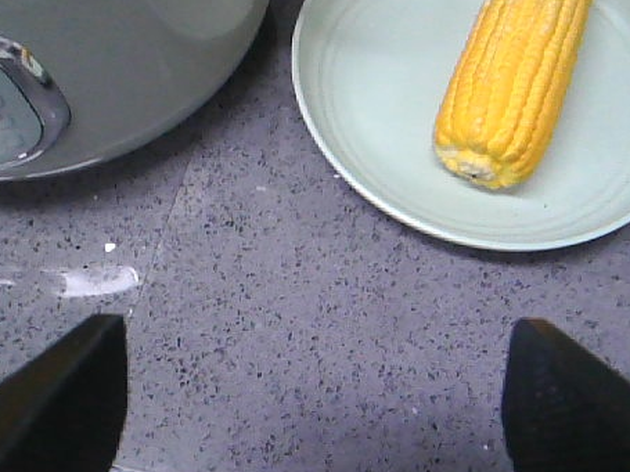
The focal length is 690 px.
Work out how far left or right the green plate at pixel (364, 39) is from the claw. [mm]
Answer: Right by 24 mm.
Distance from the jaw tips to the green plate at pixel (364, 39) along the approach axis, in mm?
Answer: 264 mm.
